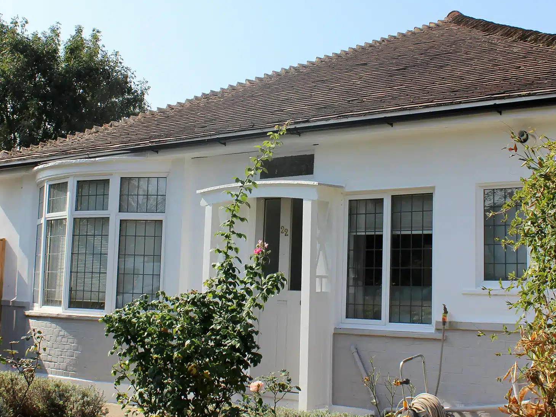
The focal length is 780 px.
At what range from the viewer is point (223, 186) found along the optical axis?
10.7 m

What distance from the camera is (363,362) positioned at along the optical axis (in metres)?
9.66

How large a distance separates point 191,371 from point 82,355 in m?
5.33

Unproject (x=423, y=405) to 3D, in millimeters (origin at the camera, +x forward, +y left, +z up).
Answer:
(8176, -1515, -2046)

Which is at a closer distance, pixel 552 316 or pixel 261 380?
pixel 552 316

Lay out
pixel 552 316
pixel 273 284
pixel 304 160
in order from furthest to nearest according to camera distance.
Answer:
pixel 304 160 > pixel 273 284 > pixel 552 316

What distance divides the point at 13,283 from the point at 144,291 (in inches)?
140

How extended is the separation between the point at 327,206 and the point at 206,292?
296 centimetres

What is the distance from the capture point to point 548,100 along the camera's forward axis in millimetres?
8200

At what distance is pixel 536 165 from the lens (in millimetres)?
7330

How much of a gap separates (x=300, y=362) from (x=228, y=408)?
2119 mm

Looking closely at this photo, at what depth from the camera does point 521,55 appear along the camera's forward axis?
10.2 meters

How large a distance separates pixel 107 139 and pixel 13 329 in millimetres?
3836

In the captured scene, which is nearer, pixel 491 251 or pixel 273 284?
pixel 273 284

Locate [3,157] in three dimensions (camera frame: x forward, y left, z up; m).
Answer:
(14.65, 5.20, 0.96)

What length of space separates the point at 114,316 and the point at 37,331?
4244 mm

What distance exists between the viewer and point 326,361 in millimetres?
9752

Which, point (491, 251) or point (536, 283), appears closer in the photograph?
point (536, 283)

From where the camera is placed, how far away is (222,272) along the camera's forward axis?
7660 millimetres

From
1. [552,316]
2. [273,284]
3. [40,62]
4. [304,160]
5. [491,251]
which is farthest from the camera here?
[40,62]

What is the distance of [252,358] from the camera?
291 inches

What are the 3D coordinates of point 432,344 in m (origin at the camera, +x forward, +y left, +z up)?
(9.13, -1.81, -1.59)

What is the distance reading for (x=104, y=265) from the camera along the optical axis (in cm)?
1211
